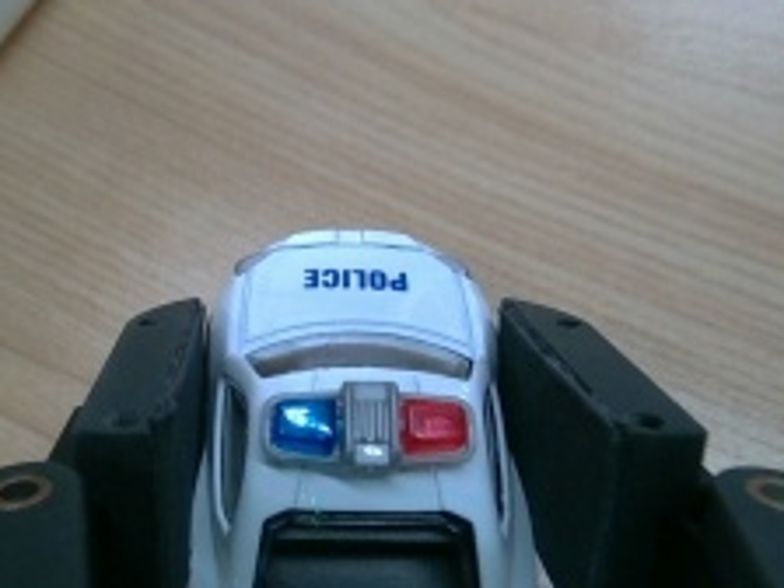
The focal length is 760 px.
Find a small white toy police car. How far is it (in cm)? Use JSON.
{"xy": [362, 565], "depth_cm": 7.9}
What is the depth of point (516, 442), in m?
0.090
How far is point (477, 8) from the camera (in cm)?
15.7
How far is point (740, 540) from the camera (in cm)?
6.2
